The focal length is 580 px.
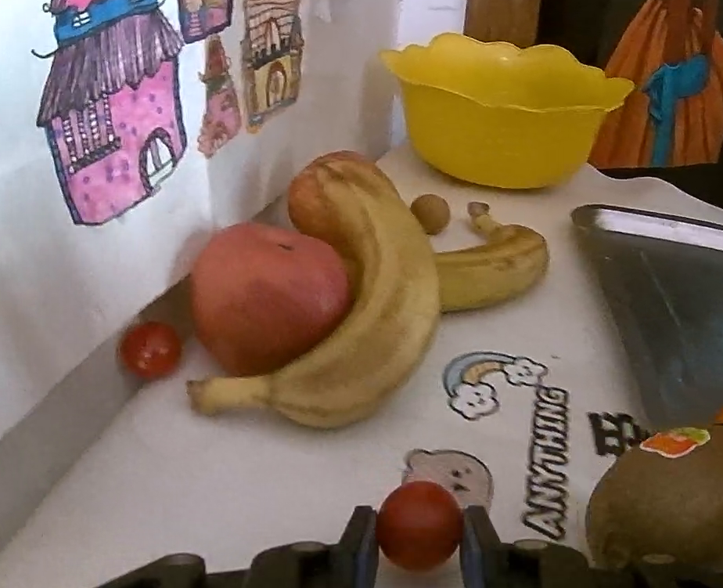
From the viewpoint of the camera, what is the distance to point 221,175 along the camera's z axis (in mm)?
280

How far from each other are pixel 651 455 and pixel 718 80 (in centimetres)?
125.1

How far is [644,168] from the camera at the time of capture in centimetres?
101.5

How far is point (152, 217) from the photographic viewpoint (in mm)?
225

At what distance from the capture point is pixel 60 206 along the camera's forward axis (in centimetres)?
17.7

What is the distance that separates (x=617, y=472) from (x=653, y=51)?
0.982 metres

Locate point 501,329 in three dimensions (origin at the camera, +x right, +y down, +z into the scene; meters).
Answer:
(0.072, 0.017, 0.291)

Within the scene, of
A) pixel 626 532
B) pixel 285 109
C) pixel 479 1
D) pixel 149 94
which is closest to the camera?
pixel 626 532

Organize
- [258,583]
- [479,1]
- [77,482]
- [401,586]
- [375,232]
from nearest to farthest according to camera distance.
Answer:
[258,583] < [401,586] < [77,482] < [375,232] < [479,1]

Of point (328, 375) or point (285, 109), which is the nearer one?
point (328, 375)

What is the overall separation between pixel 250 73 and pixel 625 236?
0.299 metres

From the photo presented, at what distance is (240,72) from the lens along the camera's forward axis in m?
0.283

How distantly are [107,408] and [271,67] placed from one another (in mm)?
205

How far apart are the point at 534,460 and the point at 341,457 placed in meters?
0.074

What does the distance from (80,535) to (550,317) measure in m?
0.251

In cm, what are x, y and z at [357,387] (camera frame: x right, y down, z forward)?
(-0.1, 3.4, 20.9)

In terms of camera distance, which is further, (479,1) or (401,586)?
(479,1)

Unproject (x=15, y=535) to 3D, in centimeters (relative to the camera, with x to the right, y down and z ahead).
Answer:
(-12.3, 7.7, 16.2)

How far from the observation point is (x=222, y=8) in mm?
252

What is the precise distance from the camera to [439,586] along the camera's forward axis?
6.20 inches

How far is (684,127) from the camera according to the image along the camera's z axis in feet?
3.381

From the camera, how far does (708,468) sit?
13.0 cm

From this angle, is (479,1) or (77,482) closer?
(77,482)
